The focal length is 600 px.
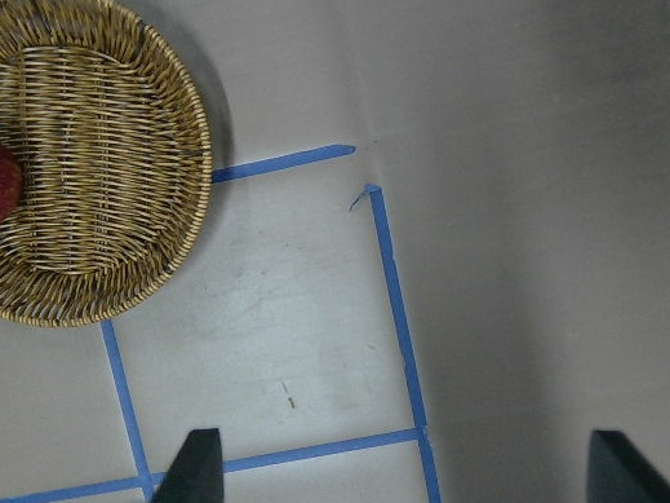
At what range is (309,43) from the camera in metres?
0.449

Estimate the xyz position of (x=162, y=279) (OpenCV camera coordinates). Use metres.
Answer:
(-0.126, 0.021, 0.442)

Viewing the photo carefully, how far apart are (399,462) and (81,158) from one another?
1.133 ft

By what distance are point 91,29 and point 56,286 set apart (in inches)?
7.65

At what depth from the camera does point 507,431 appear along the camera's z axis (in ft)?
1.572

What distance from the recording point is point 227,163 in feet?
1.529

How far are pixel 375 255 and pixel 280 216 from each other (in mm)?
79

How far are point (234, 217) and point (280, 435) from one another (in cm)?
17.9

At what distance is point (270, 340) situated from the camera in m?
0.482

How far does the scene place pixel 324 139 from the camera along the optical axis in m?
0.458

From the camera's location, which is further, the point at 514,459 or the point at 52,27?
the point at 514,459

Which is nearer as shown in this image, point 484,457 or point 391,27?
point 391,27

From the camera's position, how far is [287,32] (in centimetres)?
44.9

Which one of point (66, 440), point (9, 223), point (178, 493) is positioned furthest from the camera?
point (66, 440)

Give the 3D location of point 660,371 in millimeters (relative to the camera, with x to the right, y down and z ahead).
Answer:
(256, 95, 468)

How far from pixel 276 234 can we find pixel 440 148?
142mm

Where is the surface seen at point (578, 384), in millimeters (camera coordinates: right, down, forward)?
(192, 105, 471)

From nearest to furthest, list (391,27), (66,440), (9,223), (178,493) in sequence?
(178,493), (391,27), (9,223), (66,440)

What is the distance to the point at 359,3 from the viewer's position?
442mm

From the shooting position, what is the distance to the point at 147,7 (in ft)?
1.486

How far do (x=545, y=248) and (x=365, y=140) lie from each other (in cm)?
16.0

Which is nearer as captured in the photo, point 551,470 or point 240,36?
point 240,36

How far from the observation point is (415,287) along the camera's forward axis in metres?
0.468
